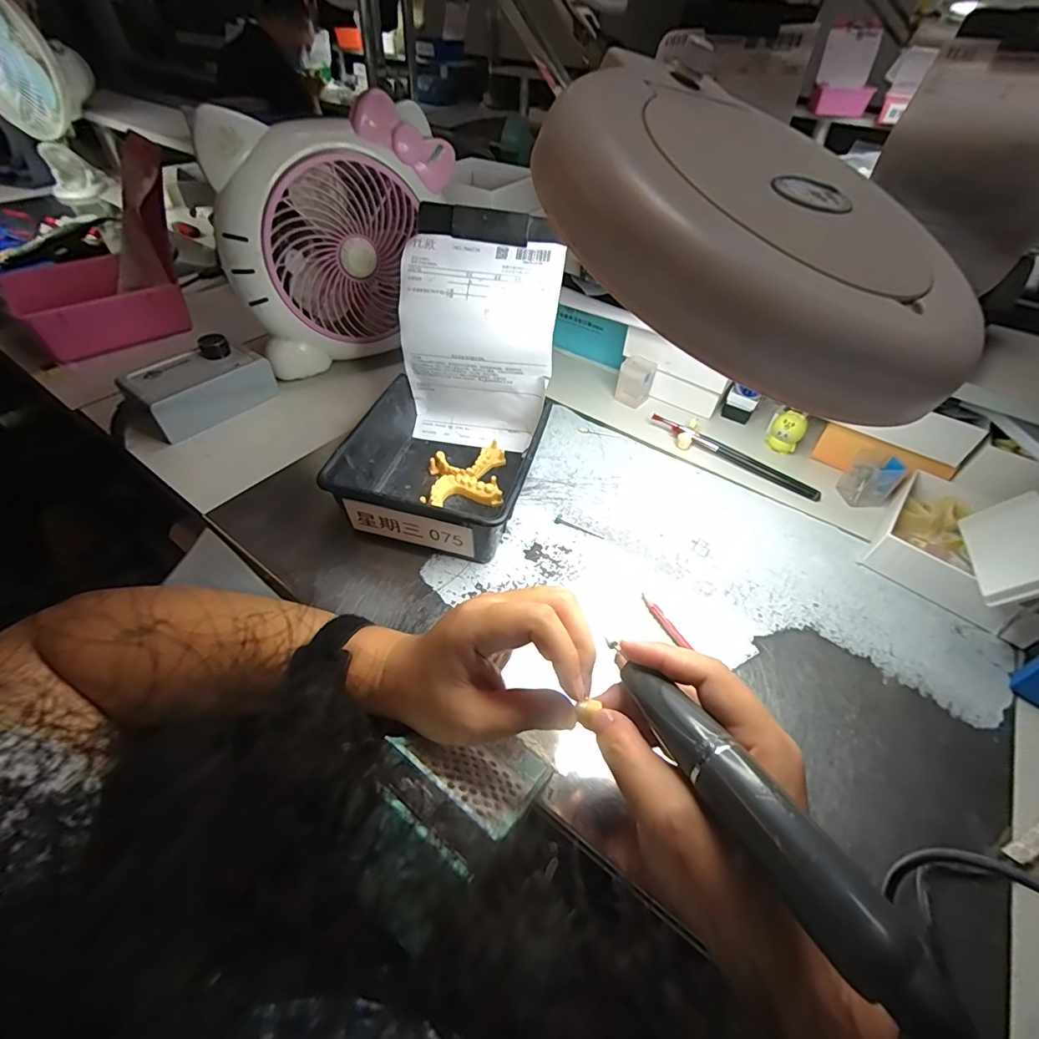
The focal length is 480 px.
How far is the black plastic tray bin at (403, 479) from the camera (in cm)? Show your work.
Edge pixels: (341, 441), (522, 488)
Actual span across the view ~ 17.6 cm
Span in pixels = sqrt((522 - 341)**2 + (488 - 441)**2) = 187 px
Depth = focal length * actual span / span in pixels = 480 * 17.6 / 187 = 45.2 cm
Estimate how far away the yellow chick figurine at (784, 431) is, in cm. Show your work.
Edge pixels: (796, 410), (776, 453)
Actual span across the view ~ 5.2 cm
Span in pixels = sqrt((796 - 776)**2 + (453 - 410)**2) = 47 px
Depth = focal length * actual span / span in pixels = 480 * 5.2 / 47 = 53.1 cm
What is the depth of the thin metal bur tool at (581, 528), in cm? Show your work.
Edge pixels: (554, 518), (604, 537)
Actual span across the view ~ 5.0 cm
Span in pixels = sqrt((604 - 554)**2 + (537 - 518)**2) = 53 px
Depth = focal length * actual span / span in pixels = 480 * 5.0 / 53 = 45.3 cm
